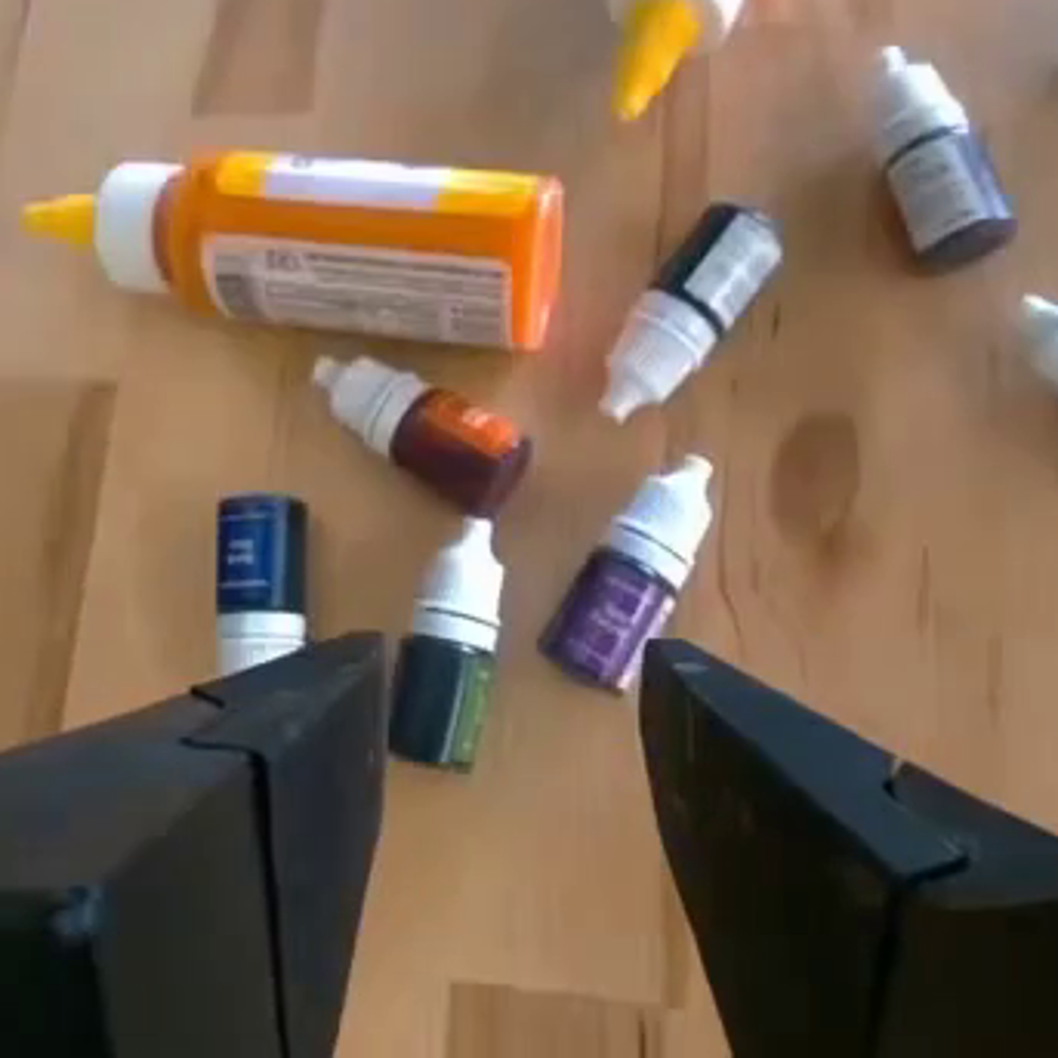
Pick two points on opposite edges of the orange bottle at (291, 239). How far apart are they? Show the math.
True size ≈ 3.4 cm
Endpoints: (284, 323), (300, 155)
Size in pixels = √((300 - 284)² + (323 - 155)²) = 169 px
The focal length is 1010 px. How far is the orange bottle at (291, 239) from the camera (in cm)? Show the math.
Distance from the camera = focal length · true size / size in pixels = 1010 · 3.4 / 169 = 20.3 cm
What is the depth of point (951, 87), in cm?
21.7
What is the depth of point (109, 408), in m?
0.232
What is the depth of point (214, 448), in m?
0.226
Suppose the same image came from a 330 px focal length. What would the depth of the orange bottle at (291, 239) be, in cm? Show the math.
Distance from the camera = focal length · true size / size in pixels = 330 · 3.4 / 169 = 6.6 cm
